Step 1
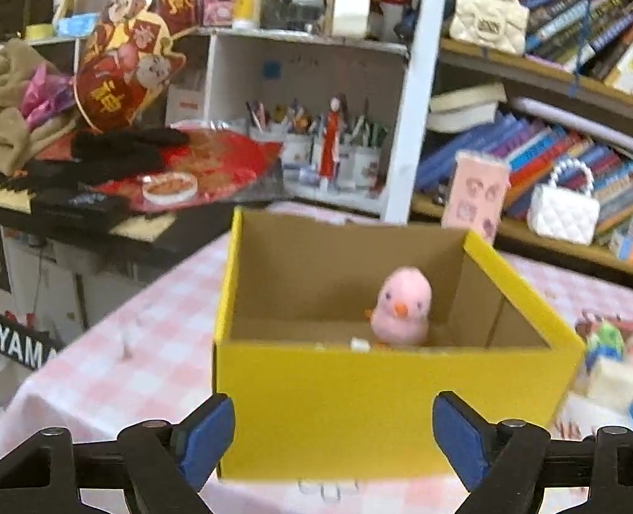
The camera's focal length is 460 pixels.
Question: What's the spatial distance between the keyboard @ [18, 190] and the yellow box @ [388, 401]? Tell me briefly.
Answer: I'd say 78.5 cm.

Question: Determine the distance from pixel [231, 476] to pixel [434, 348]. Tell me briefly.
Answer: Around 25.8 cm.

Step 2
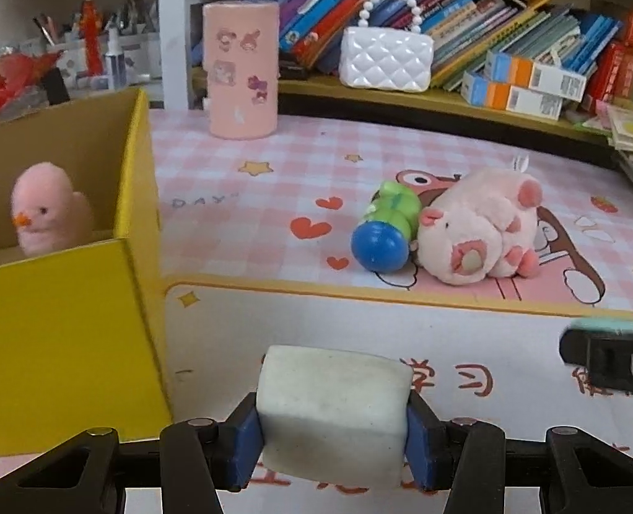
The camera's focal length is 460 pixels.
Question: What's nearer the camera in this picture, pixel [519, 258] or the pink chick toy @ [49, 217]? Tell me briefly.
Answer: The pink chick toy @ [49, 217].

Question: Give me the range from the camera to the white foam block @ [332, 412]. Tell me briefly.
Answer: Depth: 12.9 cm.

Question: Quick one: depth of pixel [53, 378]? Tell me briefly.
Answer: Somewhere near 17.0 cm.

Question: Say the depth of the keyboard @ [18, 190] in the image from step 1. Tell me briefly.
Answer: Maybe 72.6 cm.

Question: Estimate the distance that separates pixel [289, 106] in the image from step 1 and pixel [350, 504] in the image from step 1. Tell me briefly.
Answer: approx 94.9 cm

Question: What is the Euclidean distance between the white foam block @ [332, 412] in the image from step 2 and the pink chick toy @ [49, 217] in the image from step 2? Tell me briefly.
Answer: I get 23.7 cm.

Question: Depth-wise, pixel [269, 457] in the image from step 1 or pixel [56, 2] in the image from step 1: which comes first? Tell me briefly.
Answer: I'd say pixel [269, 457] in the image from step 1.

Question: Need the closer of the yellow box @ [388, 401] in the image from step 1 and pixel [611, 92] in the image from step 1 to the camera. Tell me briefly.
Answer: Looks like the yellow box @ [388, 401] in the image from step 1.

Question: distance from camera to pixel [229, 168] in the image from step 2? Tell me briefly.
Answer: 47.0 cm.

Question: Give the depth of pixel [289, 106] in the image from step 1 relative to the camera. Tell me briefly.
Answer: It's 106.3 cm away.

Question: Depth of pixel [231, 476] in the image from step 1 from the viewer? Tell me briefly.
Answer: 28.1 cm, roughly.

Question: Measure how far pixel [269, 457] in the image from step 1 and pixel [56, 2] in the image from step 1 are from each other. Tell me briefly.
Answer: I get 153.0 cm.

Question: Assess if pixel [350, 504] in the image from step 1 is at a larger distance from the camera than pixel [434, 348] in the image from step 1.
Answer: Nope

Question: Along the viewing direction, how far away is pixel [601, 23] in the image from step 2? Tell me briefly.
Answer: That's 55.8 cm.

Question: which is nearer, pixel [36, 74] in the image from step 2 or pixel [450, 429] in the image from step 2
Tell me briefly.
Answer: Pixel [450, 429] in the image from step 2.

